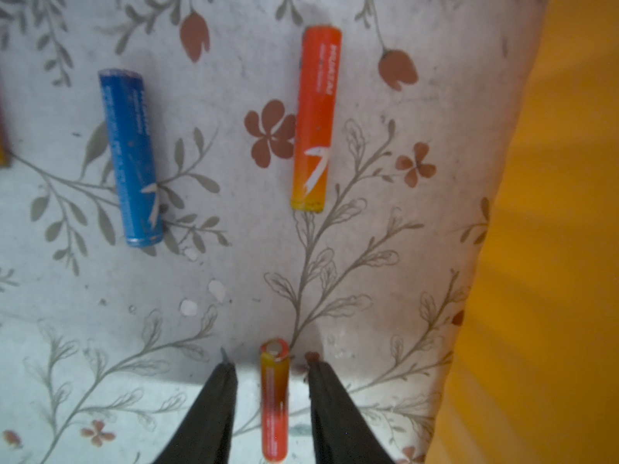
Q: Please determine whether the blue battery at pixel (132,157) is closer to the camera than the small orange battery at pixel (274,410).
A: yes
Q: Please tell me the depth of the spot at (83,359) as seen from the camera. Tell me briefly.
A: It's roughly 8.4 cm from the lens.
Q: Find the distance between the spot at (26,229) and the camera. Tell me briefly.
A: Roughly 7.1 cm from the viewpoint.
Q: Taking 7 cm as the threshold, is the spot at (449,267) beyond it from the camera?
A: yes
